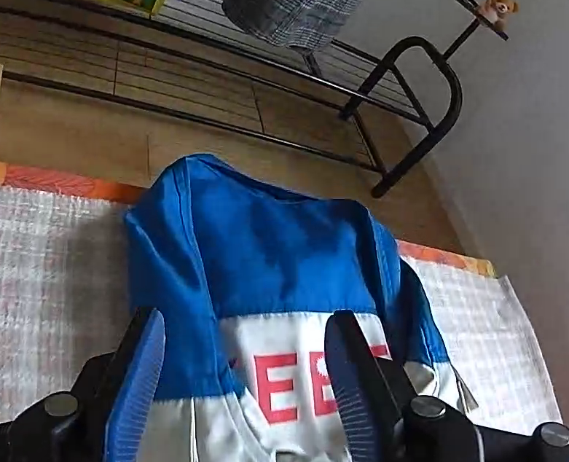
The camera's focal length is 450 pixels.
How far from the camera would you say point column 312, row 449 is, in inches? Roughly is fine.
12
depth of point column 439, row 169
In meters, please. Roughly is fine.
1.56
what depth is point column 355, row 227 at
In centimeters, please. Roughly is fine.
48
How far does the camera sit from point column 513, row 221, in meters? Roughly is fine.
1.29
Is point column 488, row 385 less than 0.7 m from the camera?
Yes
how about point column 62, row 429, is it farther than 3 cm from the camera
Yes
